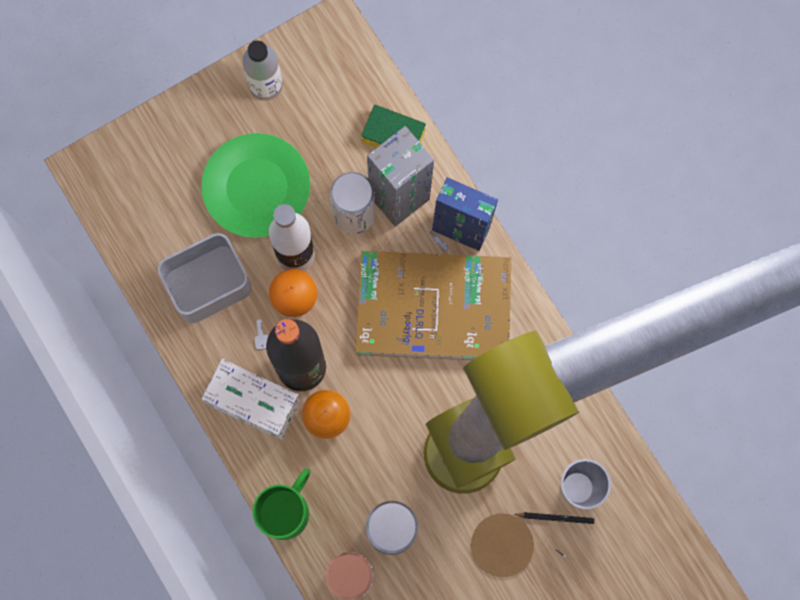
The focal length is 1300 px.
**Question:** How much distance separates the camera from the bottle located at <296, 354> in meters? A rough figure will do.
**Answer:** ~1.8 metres

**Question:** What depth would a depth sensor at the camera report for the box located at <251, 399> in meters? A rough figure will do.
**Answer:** ~1.9 metres

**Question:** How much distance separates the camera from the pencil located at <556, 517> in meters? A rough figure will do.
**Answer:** ~1.9 metres

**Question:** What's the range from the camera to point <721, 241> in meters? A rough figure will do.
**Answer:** ~2.8 metres

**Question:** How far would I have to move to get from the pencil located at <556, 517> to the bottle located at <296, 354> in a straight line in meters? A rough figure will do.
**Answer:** ~0.5 metres

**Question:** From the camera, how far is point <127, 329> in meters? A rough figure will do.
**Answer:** ~2.7 metres

